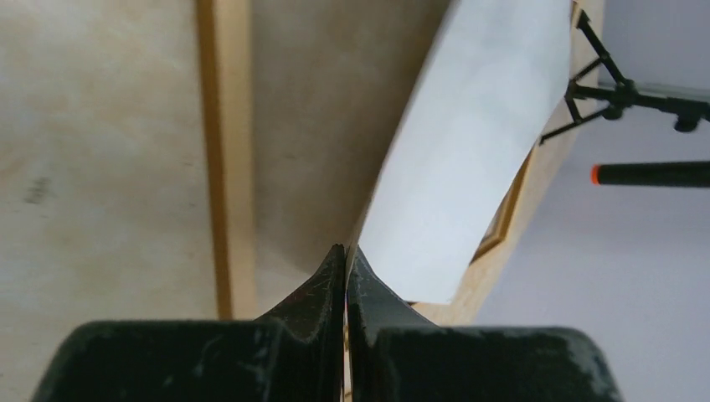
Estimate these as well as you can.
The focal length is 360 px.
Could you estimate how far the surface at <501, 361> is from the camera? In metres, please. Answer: Approximately 0.032 metres
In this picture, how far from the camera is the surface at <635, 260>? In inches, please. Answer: Approximately 23.0 inches
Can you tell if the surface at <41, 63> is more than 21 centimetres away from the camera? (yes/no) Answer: No
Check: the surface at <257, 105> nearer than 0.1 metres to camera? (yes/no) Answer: No
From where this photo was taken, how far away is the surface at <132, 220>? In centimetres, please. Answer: Approximately 16.6 centimetres
